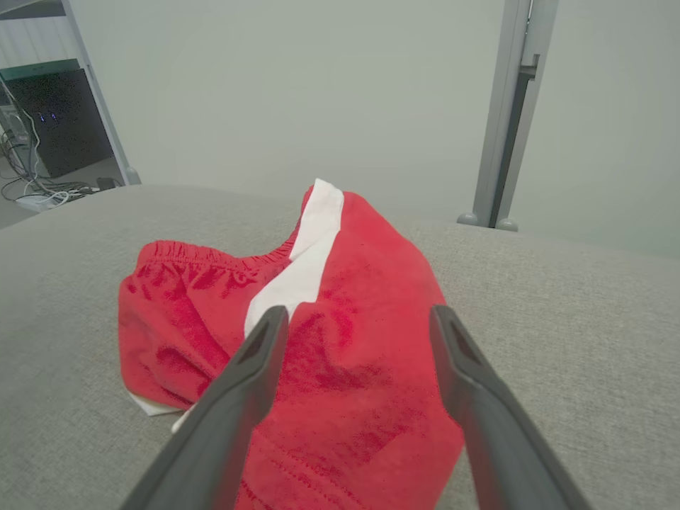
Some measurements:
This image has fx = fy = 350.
- Where along the depth axis is the spot at <552, 317>, counting from the camera?
- ~22.3 centimeters.
- Can you tell how far the spot at <655, 216> is from the camera?
- ~54.1 centimeters.
- Tell me the distance from the camera to the spot at <506, 156>.
- ~61.9 centimeters.
- Please compare the spot at <293, 154> and the spot at <523, 329> and say which is nearer to the camera.
- The spot at <523, 329>.
